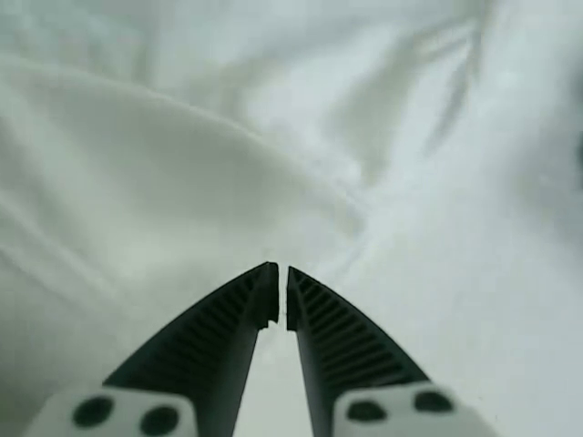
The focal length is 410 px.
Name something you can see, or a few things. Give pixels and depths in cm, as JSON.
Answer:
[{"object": "white cloth", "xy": [183, 155], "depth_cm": 14.9}]

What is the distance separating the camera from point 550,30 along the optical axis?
0.156 meters

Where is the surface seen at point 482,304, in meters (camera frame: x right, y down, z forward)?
(0.074, 0.035, 0.168)

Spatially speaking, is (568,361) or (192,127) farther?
(568,361)

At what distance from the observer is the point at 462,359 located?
6.72 inches

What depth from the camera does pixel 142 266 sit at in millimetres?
153

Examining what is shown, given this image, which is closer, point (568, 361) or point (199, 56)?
point (199, 56)

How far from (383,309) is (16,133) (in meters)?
0.149

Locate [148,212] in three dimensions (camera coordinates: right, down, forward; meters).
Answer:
(-0.055, -0.002, 0.150)

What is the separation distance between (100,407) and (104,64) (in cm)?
11.5

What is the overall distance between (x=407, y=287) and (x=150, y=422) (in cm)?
11.6

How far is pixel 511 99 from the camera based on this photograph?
0.158 meters

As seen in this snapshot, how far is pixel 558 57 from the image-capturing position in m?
0.158

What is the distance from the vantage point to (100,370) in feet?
0.513

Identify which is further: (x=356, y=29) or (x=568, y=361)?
(x=568, y=361)

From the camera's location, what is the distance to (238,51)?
14.6cm

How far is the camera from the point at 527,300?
0.170 m

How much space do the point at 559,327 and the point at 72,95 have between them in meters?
0.210
